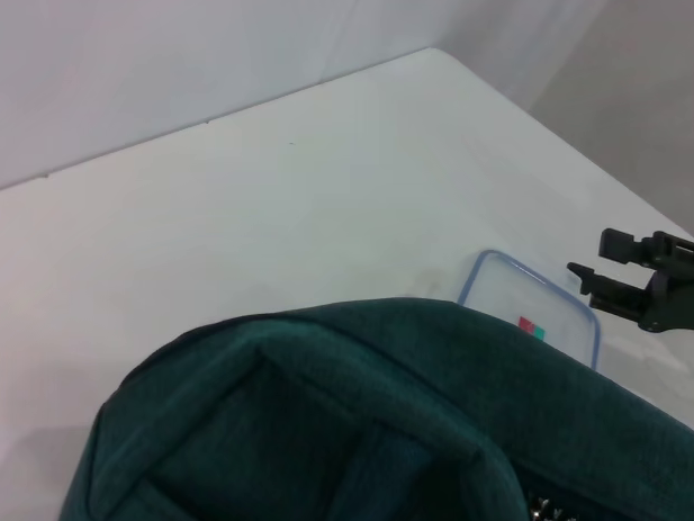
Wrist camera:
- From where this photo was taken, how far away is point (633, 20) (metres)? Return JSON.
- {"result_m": 1.495}
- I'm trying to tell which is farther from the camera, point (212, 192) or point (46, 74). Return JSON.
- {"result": "point (212, 192)"}
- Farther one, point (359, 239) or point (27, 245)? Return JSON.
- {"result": "point (359, 239)"}
